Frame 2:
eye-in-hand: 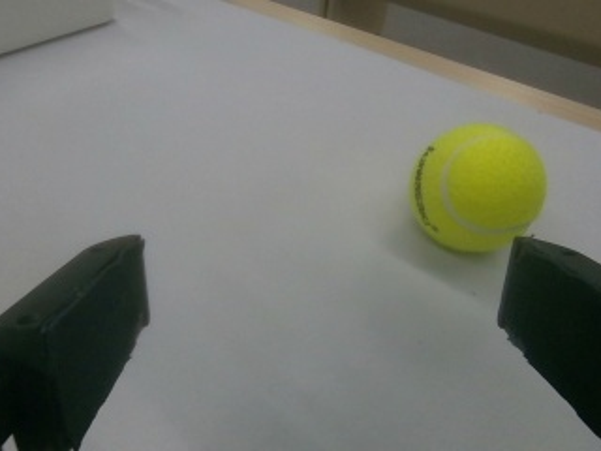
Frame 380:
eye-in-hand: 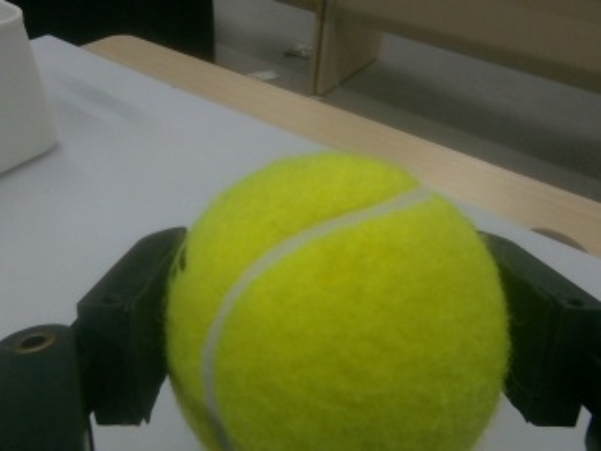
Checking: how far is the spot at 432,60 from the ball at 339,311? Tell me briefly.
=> ~92.4 inches
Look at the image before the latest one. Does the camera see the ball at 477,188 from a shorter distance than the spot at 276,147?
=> Yep
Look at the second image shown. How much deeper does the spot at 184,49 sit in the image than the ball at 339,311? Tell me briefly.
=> 52.5 inches farther.
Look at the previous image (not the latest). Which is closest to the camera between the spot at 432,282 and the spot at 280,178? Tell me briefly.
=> Pretty sure it's the spot at 432,282.
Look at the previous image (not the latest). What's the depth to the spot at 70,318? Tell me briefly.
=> Close to 2.4 inches.
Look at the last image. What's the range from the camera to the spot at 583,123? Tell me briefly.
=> I'd estimate 70.5 inches.
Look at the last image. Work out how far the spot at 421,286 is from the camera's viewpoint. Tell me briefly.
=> It's about 2.5 inches away.
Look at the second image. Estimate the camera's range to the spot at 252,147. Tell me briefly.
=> Maybe 12.8 inches.
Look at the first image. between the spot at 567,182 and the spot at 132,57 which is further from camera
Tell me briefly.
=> The spot at 132,57 is the farther one.
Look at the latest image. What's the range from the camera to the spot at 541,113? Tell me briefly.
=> 71.7 inches, roughly.
